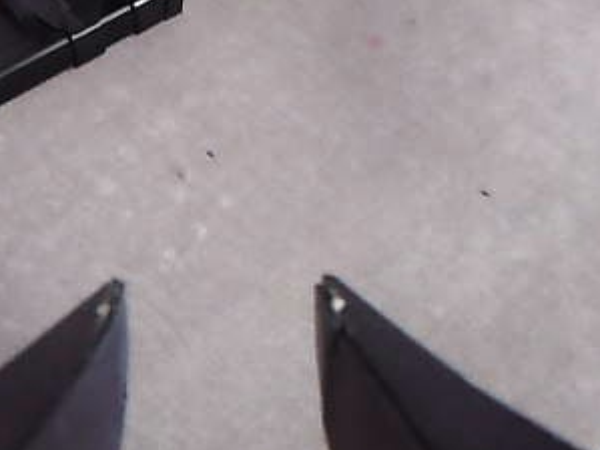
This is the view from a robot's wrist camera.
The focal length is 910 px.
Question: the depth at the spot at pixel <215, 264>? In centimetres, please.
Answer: 48.0

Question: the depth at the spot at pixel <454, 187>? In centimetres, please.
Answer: 54.6

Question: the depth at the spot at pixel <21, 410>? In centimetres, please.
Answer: 9.2

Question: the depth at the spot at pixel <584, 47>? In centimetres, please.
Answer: 64.7

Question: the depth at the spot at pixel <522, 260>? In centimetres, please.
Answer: 52.6

